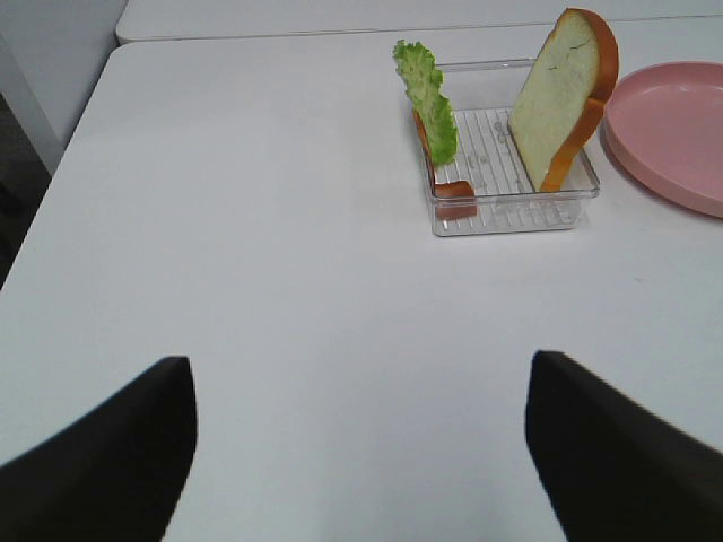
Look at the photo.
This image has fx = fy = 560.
[request] Compute the depth of pixel <713, 442> in camera coordinates. (Unit: cm) Reply in plain English.
[reply] The distance from the camera to pixel <713, 442> is 36 centimetres.
[request] Using depth, how far is pixel <532, 223> from pixel <307, 68>? (Unit: cm) Reply in plain English.
[reply] The direct distance between pixel <532, 223> and pixel <307, 68> works out to 33 centimetres.
[request] Now determine: pixel <194, 206> or pixel <307, 68>, which is farther from the camera? Reply in plain English.
[reply] Measured from the camera, the farther of pixel <194, 206> and pixel <307, 68> is pixel <307, 68>.
